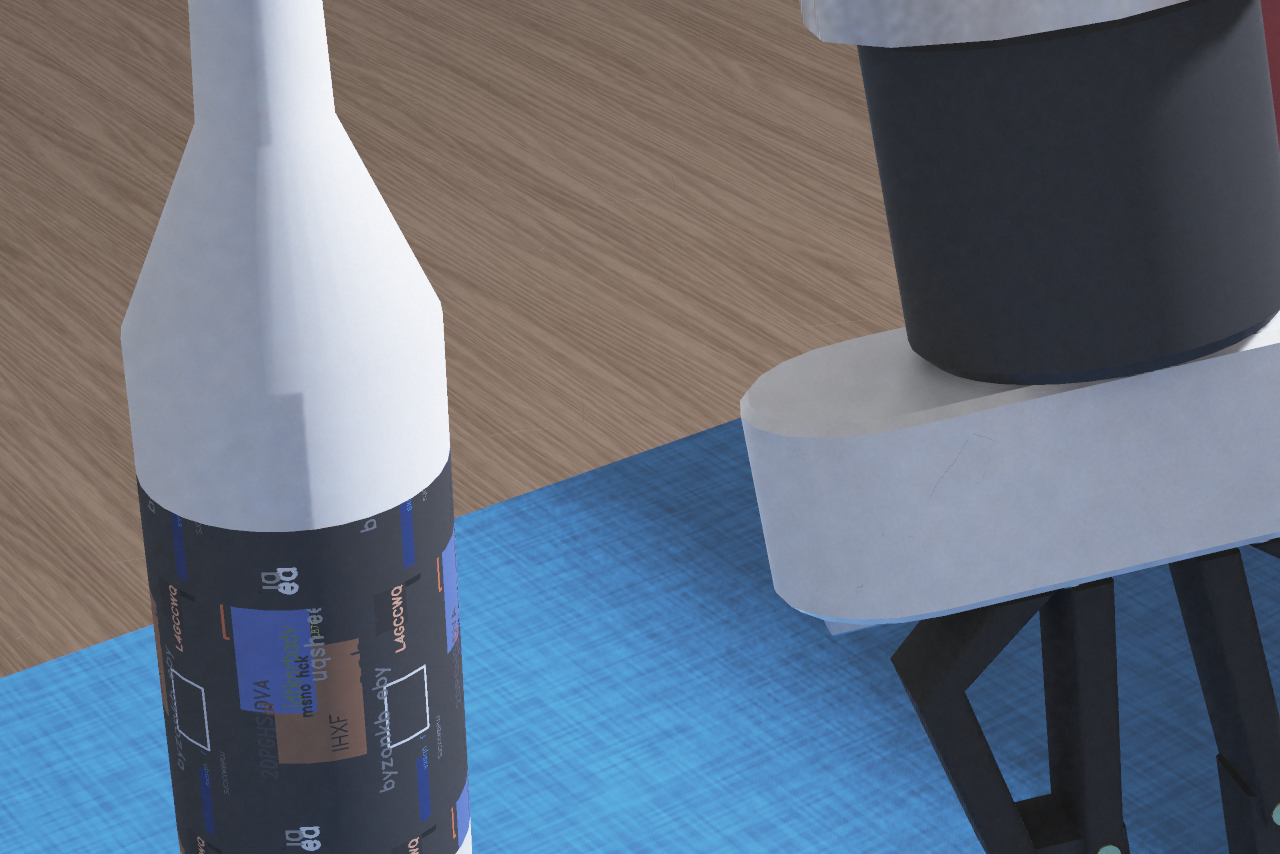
Seen from the camera, point (x=565, y=154) lies at a depth of 294.6 cm.
Checking point (x=885, y=275) against point (x=891, y=26), the farther from the camera turns out to be point (x=885, y=275).
Of point (x=414, y=486) and point (x=657, y=582), the camera is closer to point (x=414, y=486).
The estimated depth of point (x=783, y=377) from the camera is 49.1 cm.
The camera depth at point (x=275, y=700) is 66.0 cm.
